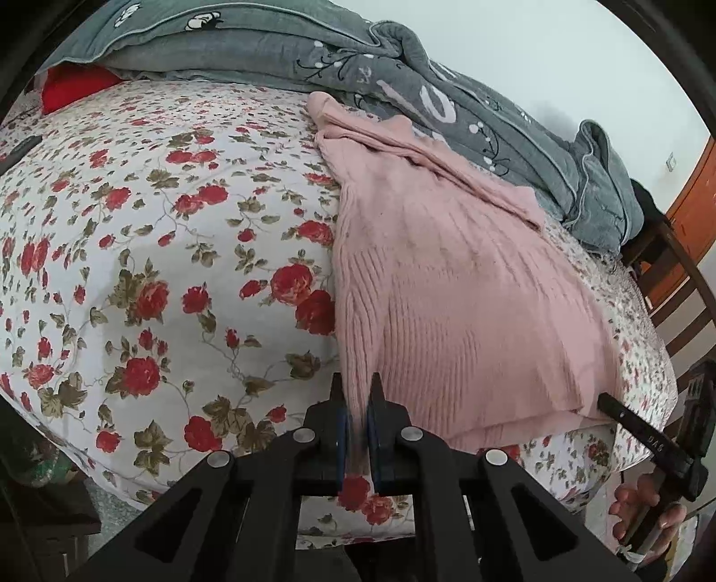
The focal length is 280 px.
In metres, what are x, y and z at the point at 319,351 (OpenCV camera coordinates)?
(-0.016, 0.018, 0.124)

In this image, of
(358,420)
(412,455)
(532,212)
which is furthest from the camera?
(532,212)

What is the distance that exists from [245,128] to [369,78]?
330 millimetres

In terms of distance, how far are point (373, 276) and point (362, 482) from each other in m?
0.103

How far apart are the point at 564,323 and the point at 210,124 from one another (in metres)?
0.389

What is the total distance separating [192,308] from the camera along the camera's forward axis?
0.370 ft

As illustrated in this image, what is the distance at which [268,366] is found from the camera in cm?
11.8

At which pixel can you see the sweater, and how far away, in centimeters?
[457, 287], 16.2 centimeters

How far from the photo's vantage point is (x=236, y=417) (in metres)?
0.110

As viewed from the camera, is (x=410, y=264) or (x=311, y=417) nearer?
(x=311, y=417)

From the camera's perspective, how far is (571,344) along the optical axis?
7.18 inches

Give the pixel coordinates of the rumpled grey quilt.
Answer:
[403,72]

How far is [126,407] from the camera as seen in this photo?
0.299 feet

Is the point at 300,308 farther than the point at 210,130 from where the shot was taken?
No

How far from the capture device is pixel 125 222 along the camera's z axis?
0.109 meters

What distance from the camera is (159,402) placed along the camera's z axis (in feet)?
0.330

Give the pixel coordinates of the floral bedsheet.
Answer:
(148, 251)

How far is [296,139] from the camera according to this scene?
0.236m

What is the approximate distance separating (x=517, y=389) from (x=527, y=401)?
0.015 meters

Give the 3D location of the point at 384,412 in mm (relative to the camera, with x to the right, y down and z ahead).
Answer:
(11, 35, 93)
